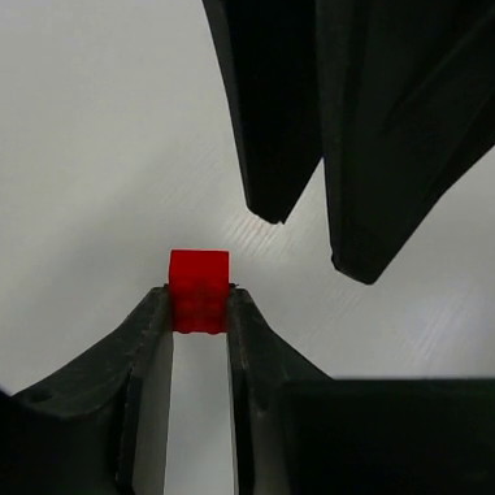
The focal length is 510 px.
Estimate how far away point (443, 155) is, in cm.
11.8
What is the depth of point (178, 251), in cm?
13.5
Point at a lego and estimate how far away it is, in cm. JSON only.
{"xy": [198, 282], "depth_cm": 13.3}
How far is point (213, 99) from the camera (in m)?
0.466
